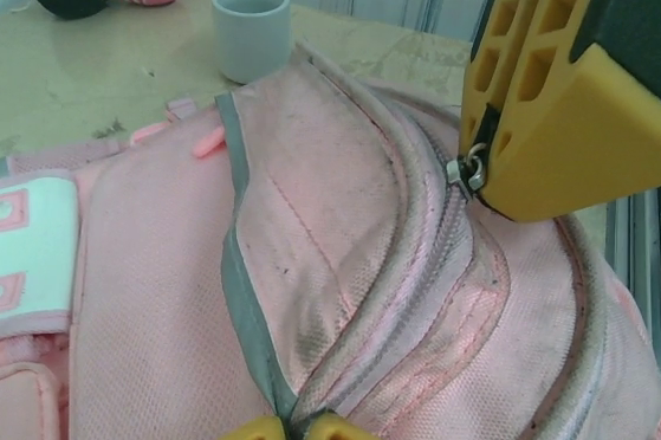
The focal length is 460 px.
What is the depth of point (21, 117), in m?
0.441
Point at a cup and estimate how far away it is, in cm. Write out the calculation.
Pixel: (252, 32)
Opposite edges: (215, 37), (291, 37)
Apparent span = 291 - 215 = 76 px
Real span ~ 7.4 cm
Depth = focal length * real span / apparent span = 460 * 7.4 / 76 = 44.8 cm
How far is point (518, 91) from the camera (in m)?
0.100
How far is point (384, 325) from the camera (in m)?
0.100
